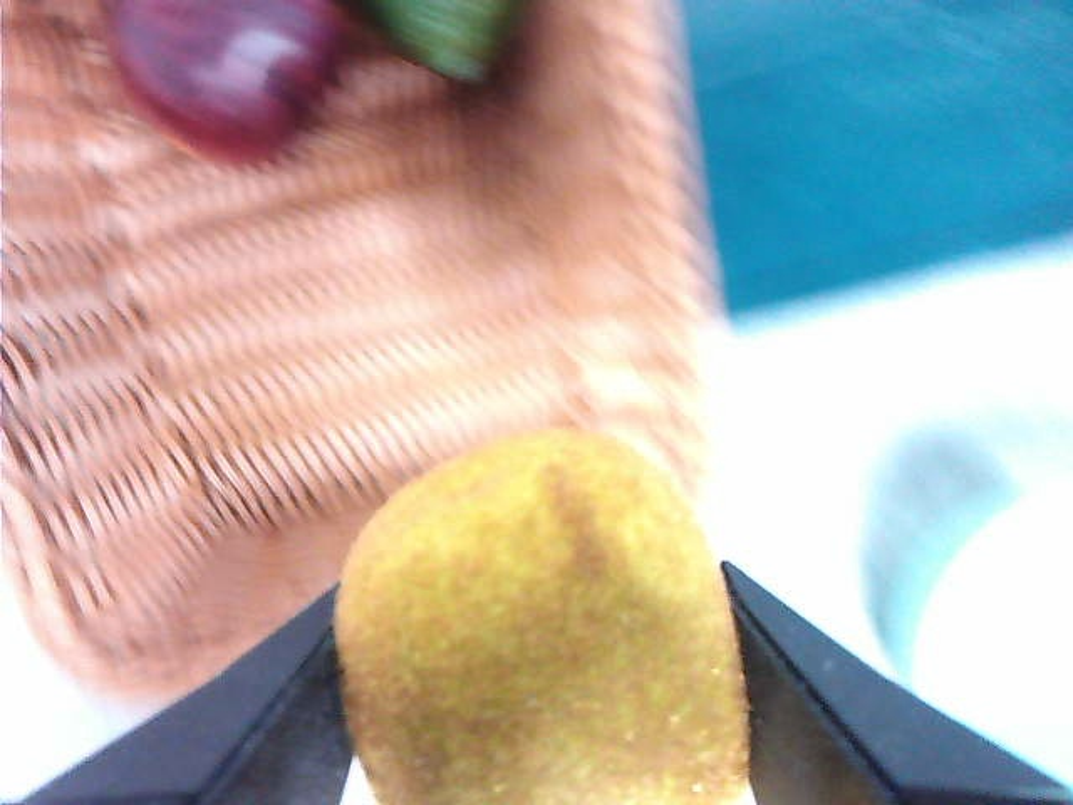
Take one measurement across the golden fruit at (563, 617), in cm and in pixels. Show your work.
Actual span ≈ 4.9 cm
Edges: (336, 617), (733, 617)
Span in the image = 733 − 336 = 397 px
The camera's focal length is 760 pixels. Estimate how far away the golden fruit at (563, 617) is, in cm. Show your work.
Distance from the camera = focal length × actual span ÷ span in the image = 760 × 4.9 ÷ 397 = 9.4 cm
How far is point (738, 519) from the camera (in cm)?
28.2
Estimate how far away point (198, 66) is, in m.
0.179
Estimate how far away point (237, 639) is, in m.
0.217
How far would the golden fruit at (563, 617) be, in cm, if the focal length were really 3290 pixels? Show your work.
Distance from the camera = focal length × actual span ÷ span in the image = 3290 × 4.9 ÷ 397 = 40.6 cm
